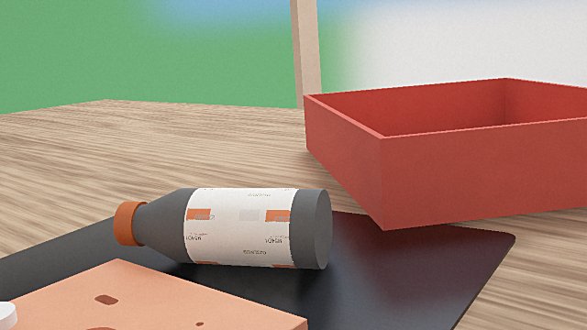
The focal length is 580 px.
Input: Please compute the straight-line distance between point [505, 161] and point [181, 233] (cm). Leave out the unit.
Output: 23
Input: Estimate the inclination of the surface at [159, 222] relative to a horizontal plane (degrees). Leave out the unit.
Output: 69
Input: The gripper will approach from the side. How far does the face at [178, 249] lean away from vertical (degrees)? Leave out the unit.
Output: 20
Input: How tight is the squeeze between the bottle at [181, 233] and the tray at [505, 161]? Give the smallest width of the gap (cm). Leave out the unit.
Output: 5
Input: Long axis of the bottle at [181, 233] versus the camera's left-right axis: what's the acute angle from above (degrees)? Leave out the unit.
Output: 16
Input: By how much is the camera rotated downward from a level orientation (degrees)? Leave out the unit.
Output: 13
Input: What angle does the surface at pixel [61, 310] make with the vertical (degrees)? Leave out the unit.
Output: 90
